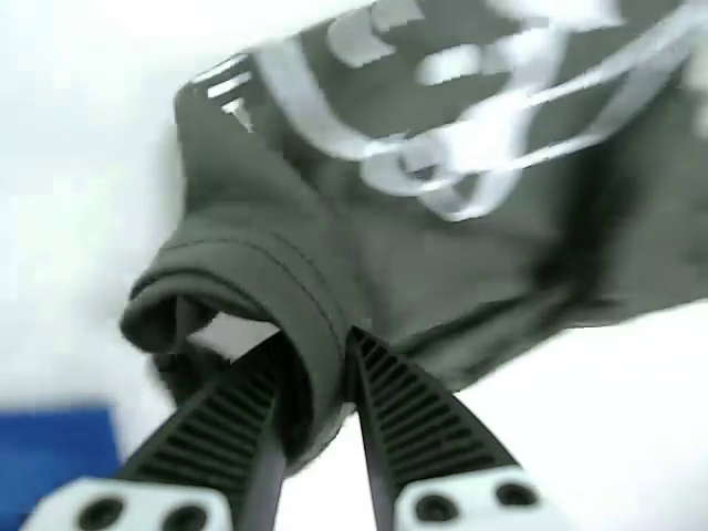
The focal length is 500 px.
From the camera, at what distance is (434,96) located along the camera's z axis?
176mm

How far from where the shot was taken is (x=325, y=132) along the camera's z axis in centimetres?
17.8

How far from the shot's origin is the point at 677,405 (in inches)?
8.75

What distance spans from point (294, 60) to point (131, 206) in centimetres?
8.3

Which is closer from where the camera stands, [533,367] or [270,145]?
[270,145]

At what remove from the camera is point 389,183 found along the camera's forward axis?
0.602 feet

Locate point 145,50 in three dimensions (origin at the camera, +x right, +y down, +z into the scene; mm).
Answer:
(-71, -74, 172)

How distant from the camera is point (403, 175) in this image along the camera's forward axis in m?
0.183

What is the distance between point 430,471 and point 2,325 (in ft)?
0.684

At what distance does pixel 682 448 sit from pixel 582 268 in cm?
11.1

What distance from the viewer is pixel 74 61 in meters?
0.173

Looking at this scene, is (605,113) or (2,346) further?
(2,346)

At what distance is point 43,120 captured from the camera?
0.591ft

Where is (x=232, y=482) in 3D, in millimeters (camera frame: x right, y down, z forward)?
(-19, 35, 80)

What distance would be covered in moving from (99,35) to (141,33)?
0.046 ft

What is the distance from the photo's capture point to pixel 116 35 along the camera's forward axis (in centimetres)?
17.0

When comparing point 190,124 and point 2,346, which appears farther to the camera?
point 2,346

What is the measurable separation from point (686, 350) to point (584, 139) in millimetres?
104

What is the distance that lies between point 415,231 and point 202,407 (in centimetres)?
11.5

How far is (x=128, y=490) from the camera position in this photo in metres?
0.073

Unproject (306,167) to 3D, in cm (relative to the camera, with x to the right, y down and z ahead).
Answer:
(-1.7, -3.5, 17.9)
